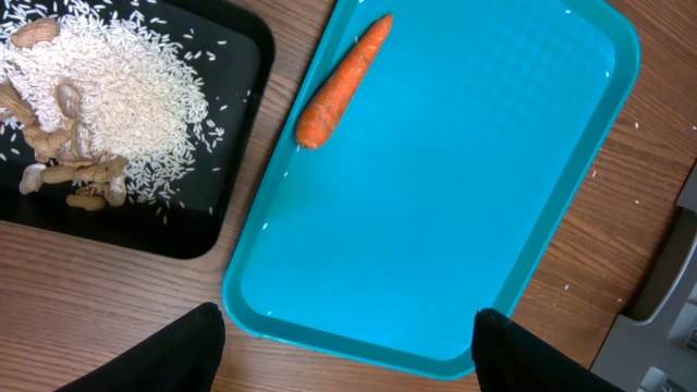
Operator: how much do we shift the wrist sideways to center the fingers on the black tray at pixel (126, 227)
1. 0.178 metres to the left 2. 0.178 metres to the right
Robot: 1
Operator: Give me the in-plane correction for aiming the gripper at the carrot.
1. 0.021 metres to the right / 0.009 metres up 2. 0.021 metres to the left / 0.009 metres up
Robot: 2
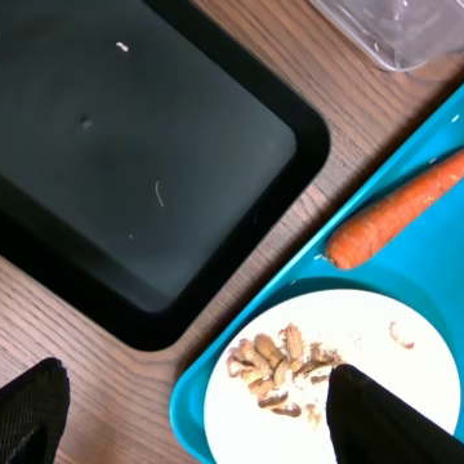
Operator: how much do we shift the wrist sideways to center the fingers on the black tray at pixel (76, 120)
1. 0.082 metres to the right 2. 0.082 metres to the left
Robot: 2
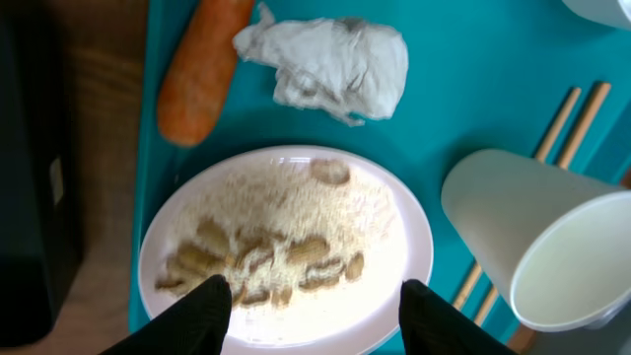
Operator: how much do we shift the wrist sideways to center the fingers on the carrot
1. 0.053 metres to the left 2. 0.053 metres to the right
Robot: 1
